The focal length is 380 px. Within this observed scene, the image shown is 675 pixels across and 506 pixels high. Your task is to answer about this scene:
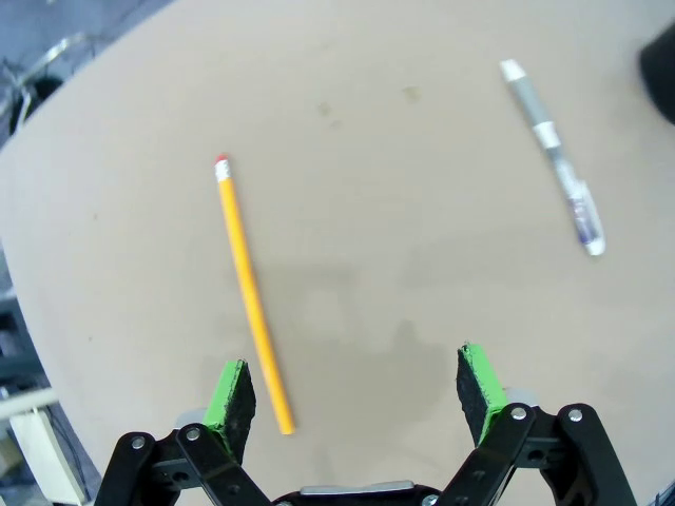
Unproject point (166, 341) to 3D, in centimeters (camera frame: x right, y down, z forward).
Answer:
(-12.4, 4.8, 24.2)

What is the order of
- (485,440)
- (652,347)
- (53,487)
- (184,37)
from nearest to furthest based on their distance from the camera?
(485,440), (652,347), (184,37), (53,487)

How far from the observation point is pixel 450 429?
23.0cm

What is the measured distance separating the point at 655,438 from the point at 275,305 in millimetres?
325

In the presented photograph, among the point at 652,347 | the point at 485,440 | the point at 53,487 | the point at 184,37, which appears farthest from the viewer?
the point at 53,487

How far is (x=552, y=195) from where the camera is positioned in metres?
0.223

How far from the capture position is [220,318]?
0.239m

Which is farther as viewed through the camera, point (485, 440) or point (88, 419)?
point (88, 419)

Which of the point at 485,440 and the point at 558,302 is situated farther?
the point at 558,302

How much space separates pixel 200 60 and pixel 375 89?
5.24 inches

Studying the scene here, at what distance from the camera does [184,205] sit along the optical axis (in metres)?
0.240

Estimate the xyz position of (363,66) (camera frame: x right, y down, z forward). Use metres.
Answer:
(0.012, -0.139, 0.232)

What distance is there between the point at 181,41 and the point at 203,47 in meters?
0.023

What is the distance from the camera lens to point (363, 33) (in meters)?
0.232

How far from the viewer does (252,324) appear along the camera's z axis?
0.768 ft

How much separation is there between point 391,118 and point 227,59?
128 millimetres

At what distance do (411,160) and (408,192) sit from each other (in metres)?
0.021

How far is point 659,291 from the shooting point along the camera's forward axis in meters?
0.217

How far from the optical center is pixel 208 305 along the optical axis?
0.240 m

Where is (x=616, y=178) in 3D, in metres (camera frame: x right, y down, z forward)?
(0.194, -0.067, 0.219)

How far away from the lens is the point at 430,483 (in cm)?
23.3

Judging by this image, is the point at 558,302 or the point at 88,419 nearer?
the point at 558,302

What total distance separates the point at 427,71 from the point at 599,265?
0.580 feet
